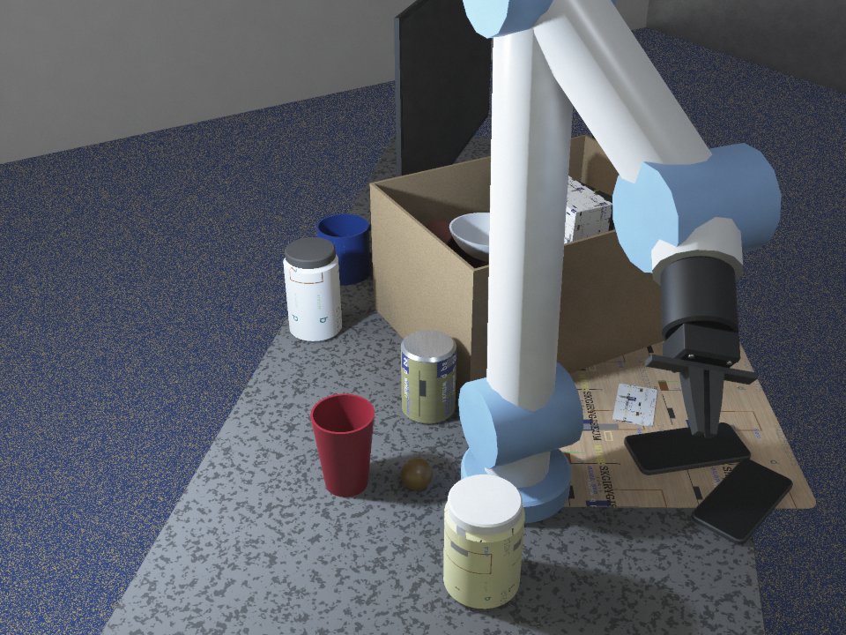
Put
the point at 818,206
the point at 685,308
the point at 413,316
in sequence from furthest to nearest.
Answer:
the point at 818,206 > the point at 413,316 > the point at 685,308

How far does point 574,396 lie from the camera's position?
1081 mm

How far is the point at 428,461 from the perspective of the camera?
1.22m

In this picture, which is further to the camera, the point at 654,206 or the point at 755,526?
the point at 755,526

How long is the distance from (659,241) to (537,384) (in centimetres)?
26.4

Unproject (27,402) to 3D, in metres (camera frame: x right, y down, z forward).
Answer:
(-0.980, 0.211, 2.332)

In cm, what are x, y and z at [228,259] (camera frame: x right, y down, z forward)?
(-60.7, -18.0, 293.8)

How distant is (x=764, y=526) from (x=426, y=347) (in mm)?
1098

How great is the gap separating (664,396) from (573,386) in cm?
29.7

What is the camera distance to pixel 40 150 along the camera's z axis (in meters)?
3.62

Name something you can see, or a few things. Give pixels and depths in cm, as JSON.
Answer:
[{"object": "ball", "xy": [416, 474], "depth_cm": 114.6}, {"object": "can", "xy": [428, 376], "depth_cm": 123.0}]

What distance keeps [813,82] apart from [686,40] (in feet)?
2.58

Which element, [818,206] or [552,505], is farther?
[818,206]

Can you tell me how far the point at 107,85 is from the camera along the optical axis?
11.966 ft

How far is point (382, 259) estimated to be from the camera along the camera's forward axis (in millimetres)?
1444

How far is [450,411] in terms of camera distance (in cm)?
128.1

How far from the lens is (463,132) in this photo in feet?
5.99

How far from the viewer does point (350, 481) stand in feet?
3.75
